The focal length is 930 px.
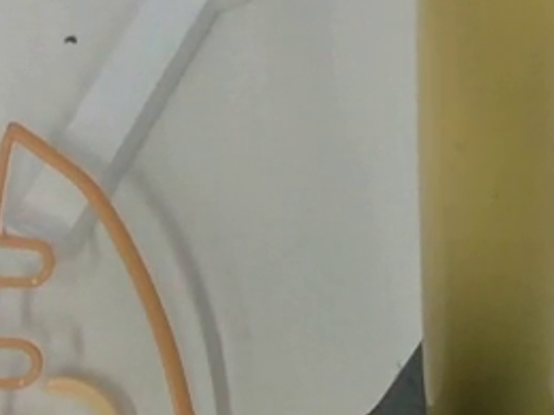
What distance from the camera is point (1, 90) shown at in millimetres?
532

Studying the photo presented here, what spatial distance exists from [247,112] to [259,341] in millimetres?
121

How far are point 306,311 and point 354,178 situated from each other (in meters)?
0.073

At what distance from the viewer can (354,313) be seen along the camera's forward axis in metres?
0.471

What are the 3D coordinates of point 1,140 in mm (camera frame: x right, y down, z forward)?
(-137, -34, 526)

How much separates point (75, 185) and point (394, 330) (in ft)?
0.570

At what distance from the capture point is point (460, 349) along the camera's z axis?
0.079m

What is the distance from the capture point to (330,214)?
1.593 ft

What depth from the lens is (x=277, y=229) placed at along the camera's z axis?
489 mm

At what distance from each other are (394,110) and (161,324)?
16.1 cm

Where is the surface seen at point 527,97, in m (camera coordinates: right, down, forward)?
(0.018, -0.008, 0.065)

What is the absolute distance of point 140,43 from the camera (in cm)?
50.6

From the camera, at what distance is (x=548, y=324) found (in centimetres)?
7.8

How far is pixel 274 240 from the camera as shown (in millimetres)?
488

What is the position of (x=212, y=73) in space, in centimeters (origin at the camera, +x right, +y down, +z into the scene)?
(-3.1, -7.0, 51.5)

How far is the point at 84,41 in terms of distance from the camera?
53.1 cm

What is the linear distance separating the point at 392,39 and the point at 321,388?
189mm
